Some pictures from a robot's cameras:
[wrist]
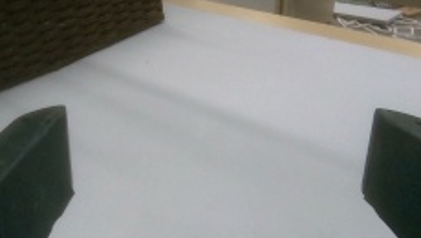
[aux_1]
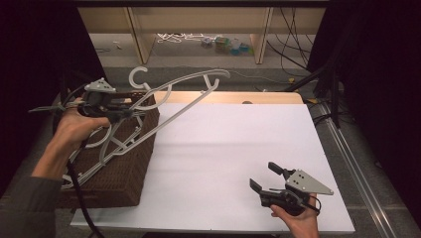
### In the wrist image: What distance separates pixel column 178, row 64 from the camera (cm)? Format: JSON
{"estimate_cm": 44}

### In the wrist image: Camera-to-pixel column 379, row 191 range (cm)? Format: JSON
{"estimate_cm": 11}

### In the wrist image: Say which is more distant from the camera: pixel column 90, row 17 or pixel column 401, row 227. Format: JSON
{"estimate": "pixel column 90, row 17"}

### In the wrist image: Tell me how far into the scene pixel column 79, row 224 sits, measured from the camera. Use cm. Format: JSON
{"estimate_cm": 25}

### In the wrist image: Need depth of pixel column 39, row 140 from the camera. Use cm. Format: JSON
{"estimate_cm": 8}

